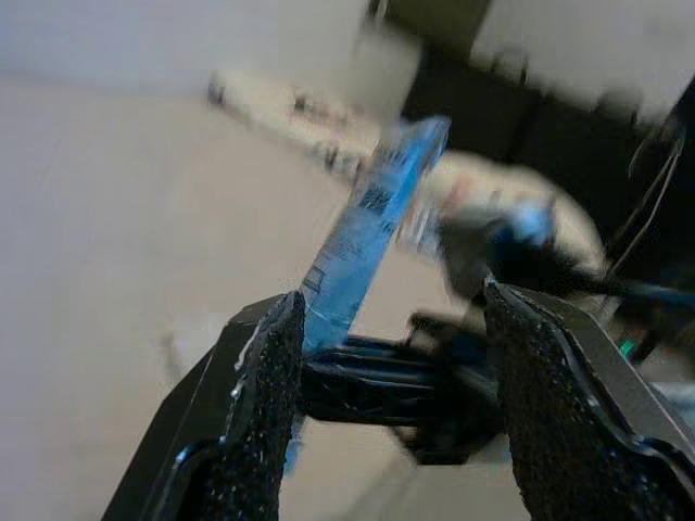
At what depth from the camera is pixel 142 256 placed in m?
0.444

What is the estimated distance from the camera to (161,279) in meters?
0.425

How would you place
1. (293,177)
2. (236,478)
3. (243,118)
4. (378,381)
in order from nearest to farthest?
(236,478) → (378,381) → (293,177) → (243,118)

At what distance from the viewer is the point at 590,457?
0.063 metres

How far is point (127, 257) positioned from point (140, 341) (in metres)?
0.121

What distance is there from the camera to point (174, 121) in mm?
836

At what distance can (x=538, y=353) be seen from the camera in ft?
0.254

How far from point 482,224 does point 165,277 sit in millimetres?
351

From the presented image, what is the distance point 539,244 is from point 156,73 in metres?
0.990

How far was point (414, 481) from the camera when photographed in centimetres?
34.4

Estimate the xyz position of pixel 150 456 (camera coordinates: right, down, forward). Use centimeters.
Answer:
(-2.7, 2.7, 6.1)

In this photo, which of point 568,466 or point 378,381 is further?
point 378,381

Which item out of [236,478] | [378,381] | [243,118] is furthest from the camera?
[243,118]

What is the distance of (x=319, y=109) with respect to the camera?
116.5 cm

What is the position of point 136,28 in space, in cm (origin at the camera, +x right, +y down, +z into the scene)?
(-41.8, -47.3, 86.5)

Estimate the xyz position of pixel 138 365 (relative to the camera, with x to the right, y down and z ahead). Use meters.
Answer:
(-0.157, 0.076, 0.332)

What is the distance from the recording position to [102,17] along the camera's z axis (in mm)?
826

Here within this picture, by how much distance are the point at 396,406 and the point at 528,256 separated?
2.97 inches

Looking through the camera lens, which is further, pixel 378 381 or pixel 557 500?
pixel 378 381

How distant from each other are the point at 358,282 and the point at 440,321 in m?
0.040

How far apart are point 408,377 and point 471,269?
0.161 ft

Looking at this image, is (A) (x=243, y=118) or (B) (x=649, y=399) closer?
(B) (x=649, y=399)

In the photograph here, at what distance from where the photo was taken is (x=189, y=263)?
464 millimetres
